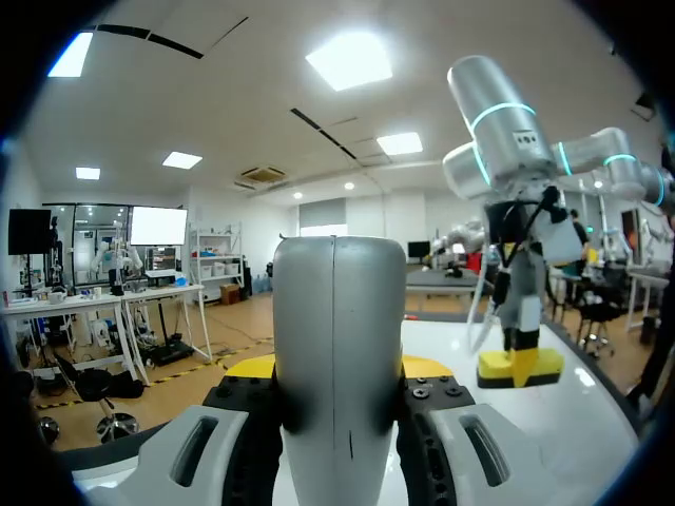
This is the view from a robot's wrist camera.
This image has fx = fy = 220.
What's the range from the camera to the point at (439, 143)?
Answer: 9.5 ft
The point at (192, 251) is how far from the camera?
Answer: 13.0 ft
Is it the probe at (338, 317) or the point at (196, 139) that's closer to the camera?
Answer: the probe at (338, 317)
